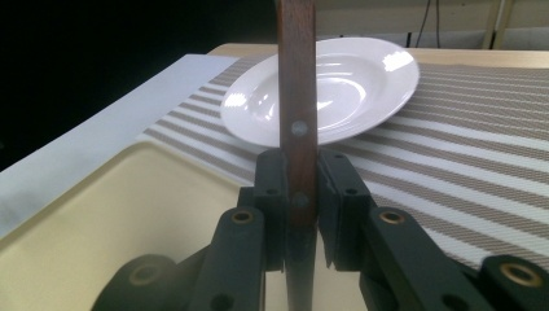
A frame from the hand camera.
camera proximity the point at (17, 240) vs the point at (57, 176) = The point at (17, 240)
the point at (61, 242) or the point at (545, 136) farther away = The point at (61, 242)
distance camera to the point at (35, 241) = 286 mm
